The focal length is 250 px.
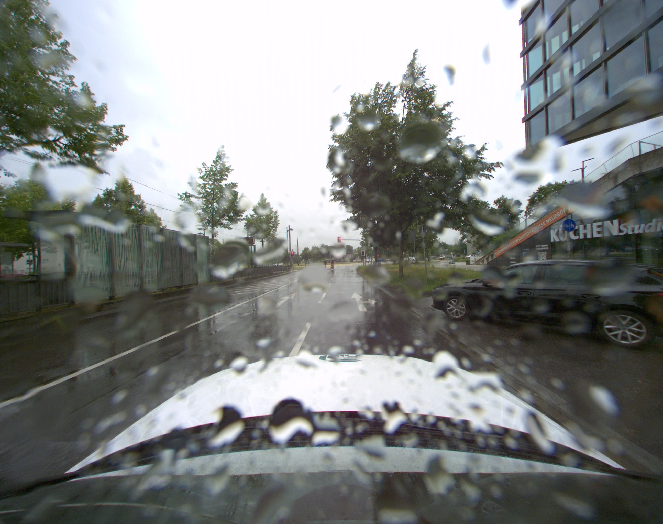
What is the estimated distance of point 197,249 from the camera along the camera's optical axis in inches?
512

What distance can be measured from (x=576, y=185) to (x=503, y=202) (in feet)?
202

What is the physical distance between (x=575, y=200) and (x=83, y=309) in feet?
89.0

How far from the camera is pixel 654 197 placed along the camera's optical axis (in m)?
22.3

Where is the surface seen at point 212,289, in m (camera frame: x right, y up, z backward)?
(-6.60, -1.54, -13.22)

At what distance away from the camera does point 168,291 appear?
1069 cm

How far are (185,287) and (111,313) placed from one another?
4.78 meters

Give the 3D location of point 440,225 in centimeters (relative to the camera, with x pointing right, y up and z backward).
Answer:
(547, 184, -1300)

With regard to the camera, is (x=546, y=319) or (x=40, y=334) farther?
(x=40, y=334)

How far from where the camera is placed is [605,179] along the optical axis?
15.5 meters

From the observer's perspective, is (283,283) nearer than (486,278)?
No

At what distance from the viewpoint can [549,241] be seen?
20.3m

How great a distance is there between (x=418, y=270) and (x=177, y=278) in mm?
18464

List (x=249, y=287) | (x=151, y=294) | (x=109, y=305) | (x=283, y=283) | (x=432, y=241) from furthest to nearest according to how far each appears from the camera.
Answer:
(x=432, y=241) → (x=283, y=283) → (x=249, y=287) → (x=151, y=294) → (x=109, y=305)

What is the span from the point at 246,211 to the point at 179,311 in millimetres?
7099

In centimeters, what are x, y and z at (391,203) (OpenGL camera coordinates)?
(322, 326, -1431)

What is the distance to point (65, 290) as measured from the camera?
268 inches

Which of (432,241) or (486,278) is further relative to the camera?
(432,241)

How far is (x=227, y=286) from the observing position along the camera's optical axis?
49.0ft

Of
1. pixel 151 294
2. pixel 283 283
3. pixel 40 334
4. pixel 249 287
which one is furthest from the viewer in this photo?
pixel 283 283

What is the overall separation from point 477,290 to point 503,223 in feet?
242

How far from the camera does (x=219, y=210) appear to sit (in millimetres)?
15213

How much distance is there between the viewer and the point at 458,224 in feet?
41.8
